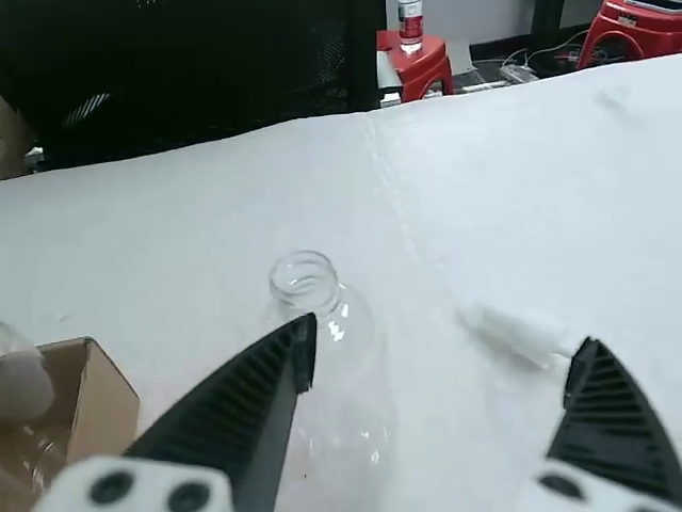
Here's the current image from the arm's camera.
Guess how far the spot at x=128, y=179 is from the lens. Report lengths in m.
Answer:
Roughly 0.416 m from the viewpoint.
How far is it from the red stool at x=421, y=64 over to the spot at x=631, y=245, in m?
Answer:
Estimated: 0.890 m.
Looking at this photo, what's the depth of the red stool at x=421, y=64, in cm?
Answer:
It's 108.1 cm away.
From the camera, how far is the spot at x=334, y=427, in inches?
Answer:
Approximately 9.3 in.
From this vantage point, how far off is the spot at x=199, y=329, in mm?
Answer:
288 mm, roughly.
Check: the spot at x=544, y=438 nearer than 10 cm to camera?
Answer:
no
